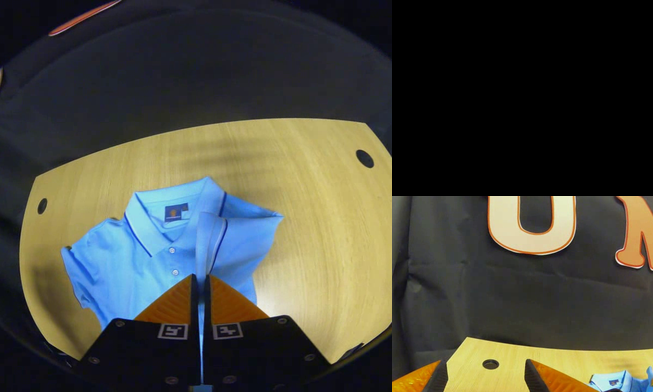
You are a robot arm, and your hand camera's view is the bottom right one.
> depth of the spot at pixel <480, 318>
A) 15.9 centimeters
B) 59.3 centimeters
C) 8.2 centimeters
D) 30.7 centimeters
B
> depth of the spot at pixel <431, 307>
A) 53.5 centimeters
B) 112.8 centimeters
A
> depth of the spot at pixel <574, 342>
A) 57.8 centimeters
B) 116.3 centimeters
A
